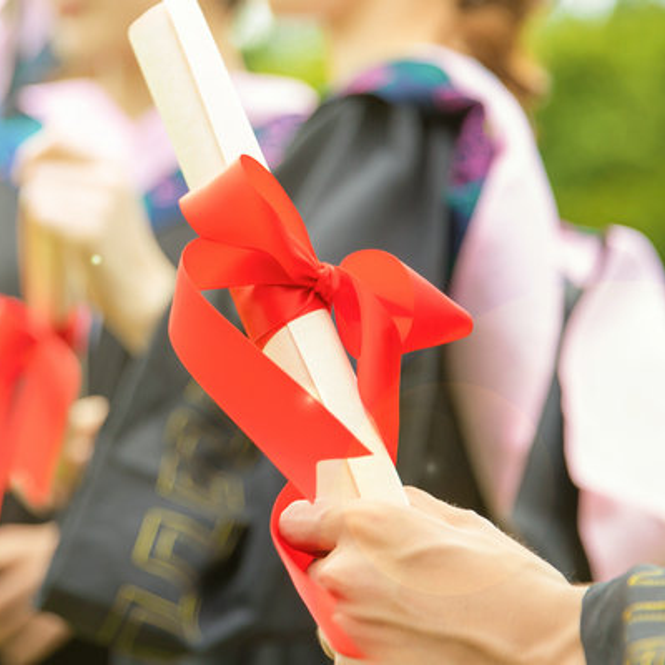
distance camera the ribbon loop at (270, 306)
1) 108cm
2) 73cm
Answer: 2)
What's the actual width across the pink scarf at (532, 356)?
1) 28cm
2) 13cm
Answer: 2)
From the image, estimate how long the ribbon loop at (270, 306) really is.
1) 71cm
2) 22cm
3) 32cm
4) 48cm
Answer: 2)
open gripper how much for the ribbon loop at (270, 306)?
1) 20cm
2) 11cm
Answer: 2)
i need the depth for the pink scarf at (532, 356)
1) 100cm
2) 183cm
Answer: 1)
